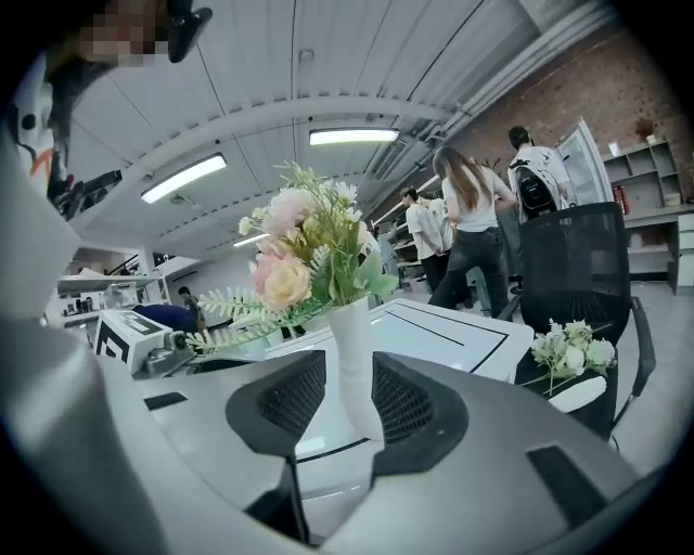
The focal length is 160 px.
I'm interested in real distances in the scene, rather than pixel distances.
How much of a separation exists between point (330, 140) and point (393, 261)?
2.455 metres

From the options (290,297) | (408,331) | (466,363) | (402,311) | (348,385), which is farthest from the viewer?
(402,311)

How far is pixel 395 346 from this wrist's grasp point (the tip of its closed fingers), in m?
0.352

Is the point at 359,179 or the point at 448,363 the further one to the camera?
the point at 359,179

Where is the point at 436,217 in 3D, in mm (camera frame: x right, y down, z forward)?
(1119, -685, 1894)

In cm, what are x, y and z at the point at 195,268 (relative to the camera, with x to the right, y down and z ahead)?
(-442.7, -7.5, 372.6)

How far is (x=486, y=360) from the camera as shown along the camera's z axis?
22.6 cm

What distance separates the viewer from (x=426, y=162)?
2668 mm

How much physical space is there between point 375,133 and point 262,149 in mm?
1502

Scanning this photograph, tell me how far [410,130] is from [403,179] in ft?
4.279

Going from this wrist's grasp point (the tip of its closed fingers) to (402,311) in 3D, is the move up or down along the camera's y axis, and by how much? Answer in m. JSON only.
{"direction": "down", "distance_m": 0.101}

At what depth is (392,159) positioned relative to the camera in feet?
8.643

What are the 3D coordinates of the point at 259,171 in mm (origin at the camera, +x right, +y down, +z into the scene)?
(-1424, -1587, 2200)

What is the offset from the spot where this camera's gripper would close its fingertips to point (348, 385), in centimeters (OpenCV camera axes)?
(0.7, 8.4, 6.6)

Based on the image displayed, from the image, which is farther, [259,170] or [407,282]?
[407,282]

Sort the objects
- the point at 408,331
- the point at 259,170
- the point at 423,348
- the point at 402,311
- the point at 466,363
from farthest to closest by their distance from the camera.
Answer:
the point at 259,170 > the point at 402,311 > the point at 408,331 > the point at 423,348 > the point at 466,363

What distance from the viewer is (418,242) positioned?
185.1 centimetres

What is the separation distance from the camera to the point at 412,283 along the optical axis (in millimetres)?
3186

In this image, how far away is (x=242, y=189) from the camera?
2.429 metres

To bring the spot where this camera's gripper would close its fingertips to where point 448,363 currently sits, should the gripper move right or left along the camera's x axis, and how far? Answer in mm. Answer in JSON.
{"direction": "right", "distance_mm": 201}

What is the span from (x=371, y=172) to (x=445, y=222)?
7.115ft

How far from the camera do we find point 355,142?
226.4 centimetres

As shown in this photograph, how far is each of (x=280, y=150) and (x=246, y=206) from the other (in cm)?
154.4

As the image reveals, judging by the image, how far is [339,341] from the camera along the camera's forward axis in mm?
180

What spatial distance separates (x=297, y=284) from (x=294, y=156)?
2840 millimetres

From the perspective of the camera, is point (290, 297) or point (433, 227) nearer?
point (290, 297)

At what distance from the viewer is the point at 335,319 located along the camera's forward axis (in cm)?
17.4
